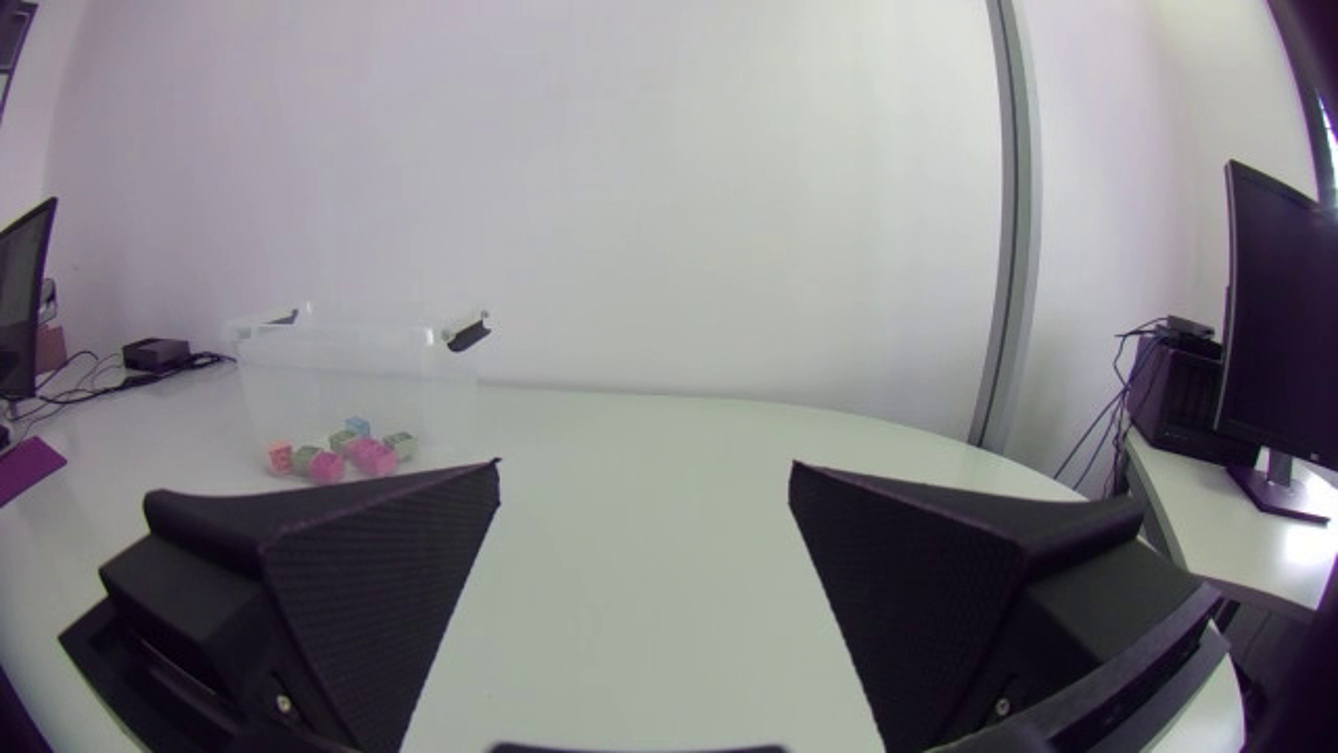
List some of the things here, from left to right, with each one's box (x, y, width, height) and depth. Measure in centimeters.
clear plastic box: [228, 303, 249, 168], 37.1 cm
pink cube: [268, 441, 25, 34], 39.5 cm
pink cube: [307, 452, 38, 31], 40.2 cm
pink cube: [355, 443, 42, 34], 40.2 cm
green cube: [383, 431, 35, 31], 39.7 cm

